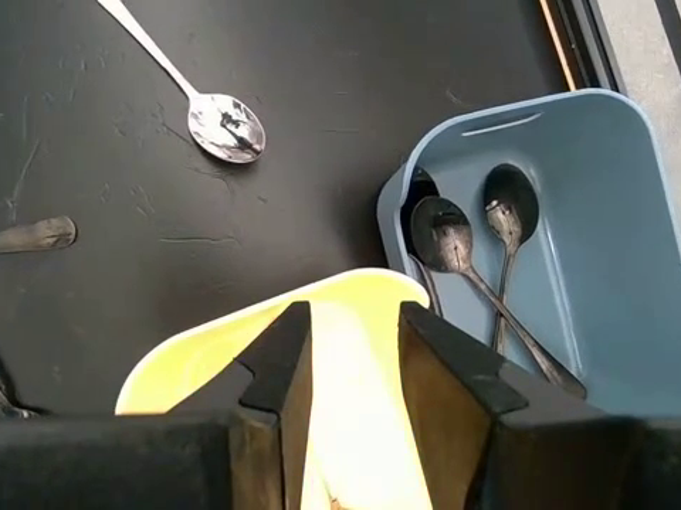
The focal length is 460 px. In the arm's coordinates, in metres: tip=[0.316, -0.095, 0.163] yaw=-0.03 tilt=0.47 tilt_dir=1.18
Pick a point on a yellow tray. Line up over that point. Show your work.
Yellow tray: pixel (362, 466)
Where the gripper would land: (280, 308)
Error right in the image ≈ 0.050 m
Error up in the image ≈ -0.095 m
Image right, in the arm's axes = (cos(yaw), sin(yaw)) = (cos(-0.03), sin(-0.03)) = (1.000, -0.030)
Image up, in the arm's axes = (-sin(yaw), cos(yaw)) = (0.030, 1.000)
Move = error right * image right + error up * image up = 0.050 * (1.000, -0.030) + (-0.095) * (0.030, 1.000) = (0.047, -0.097) m
Target = tip + move = (0.316, -0.095) + (0.047, -0.097) = (0.363, -0.192) m
Length of the move = sqrt(0.047^2 + (-0.097)^2) = 0.108 m
Lined up already (within 0.02 m)? 0.108 >= 0.02, so no
